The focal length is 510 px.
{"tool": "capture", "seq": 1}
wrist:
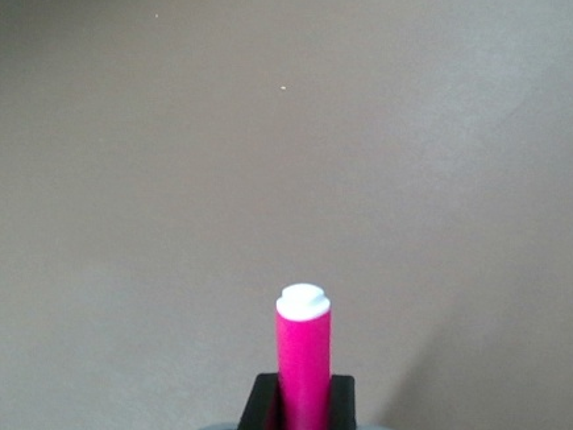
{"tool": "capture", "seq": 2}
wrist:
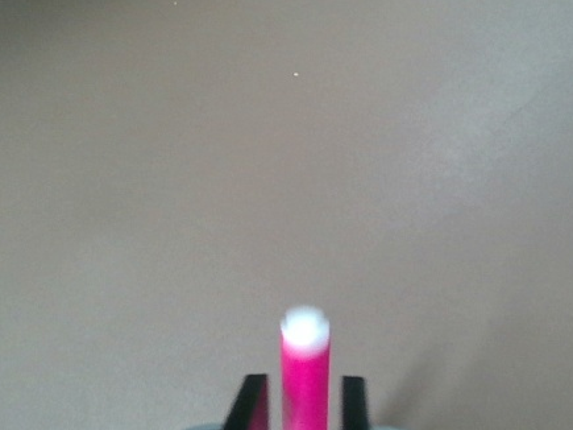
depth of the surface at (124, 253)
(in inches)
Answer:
13.7 in, roughly.
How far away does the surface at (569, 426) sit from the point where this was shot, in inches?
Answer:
Approximately 10.7 in.
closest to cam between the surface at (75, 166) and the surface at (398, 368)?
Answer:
It looks like the surface at (398, 368) is nearer.
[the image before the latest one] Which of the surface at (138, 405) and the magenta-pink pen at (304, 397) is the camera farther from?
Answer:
The surface at (138, 405).
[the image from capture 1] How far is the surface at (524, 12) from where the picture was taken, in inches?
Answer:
Around 16.3 in.
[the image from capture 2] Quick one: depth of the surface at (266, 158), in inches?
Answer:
Approximately 14.7 in.
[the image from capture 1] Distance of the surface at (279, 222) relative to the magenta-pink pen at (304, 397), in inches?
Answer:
That's roughly 8.5 in.
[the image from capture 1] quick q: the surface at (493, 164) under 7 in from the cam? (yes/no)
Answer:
no
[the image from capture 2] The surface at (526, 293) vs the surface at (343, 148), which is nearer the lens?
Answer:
The closer one is the surface at (526, 293).
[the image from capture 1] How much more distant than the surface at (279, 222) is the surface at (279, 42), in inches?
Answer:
The surface at (279, 42) is 2.6 in farther back.
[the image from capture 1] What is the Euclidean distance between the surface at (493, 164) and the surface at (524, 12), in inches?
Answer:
Around 6.1 in, point to point.
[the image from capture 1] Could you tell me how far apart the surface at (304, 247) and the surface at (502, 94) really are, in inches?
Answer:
My estimate is 7.8 in.
